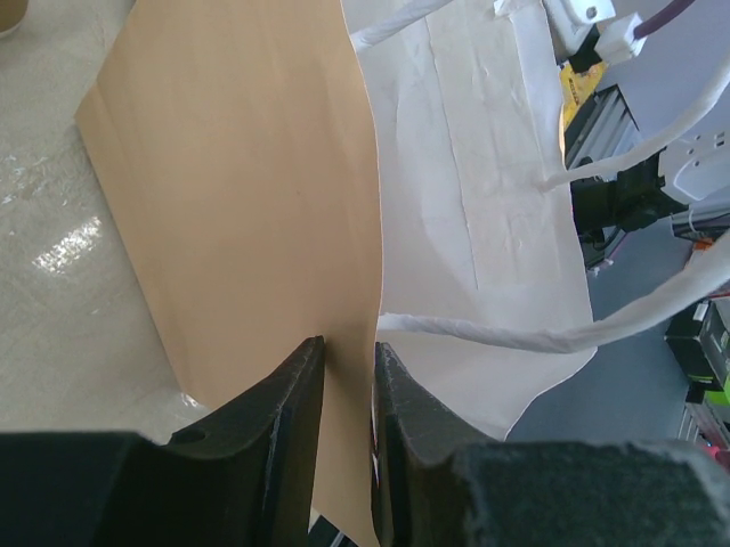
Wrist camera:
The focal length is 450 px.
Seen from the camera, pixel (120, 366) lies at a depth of 0.310 meters.
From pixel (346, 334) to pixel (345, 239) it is 0.030 meters.
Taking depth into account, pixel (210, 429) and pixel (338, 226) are 0.078 meters apart.
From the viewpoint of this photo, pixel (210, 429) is 0.077 meters away.
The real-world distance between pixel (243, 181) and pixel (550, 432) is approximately 0.551 meters.
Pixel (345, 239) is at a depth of 0.139 meters.
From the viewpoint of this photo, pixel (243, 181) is 0.174 meters away.
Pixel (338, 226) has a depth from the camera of 0.140 meters.
